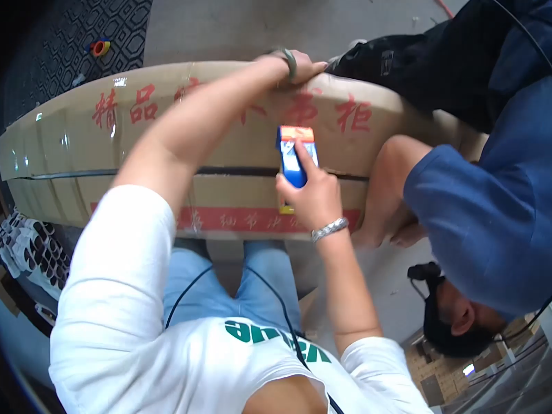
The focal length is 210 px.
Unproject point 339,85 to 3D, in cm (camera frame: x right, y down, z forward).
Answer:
(11.2, -22.8, 33.7)

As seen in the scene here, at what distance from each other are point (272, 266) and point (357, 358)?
342 millimetres

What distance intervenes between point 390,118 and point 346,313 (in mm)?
385

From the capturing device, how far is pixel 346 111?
0.36m

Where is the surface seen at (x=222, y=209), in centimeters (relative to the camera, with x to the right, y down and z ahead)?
(-11.9, 0.6, 46.3)

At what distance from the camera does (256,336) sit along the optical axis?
9.24 inches

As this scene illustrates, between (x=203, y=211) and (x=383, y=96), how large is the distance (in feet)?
1.49

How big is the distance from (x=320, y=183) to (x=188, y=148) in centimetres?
18.2

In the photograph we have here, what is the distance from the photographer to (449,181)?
198mm

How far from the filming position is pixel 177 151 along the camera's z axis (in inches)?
8.04

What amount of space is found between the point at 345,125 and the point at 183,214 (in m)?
0.40

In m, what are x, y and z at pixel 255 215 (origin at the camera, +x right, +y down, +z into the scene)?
(-0.045, 0.019, 0.474)

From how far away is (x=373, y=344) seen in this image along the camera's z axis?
0.23 m

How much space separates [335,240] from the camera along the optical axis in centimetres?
28.8

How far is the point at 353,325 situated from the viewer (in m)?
0.29

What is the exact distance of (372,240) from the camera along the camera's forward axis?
1.634ft

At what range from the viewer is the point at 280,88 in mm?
321

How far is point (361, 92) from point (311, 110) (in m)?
0.11
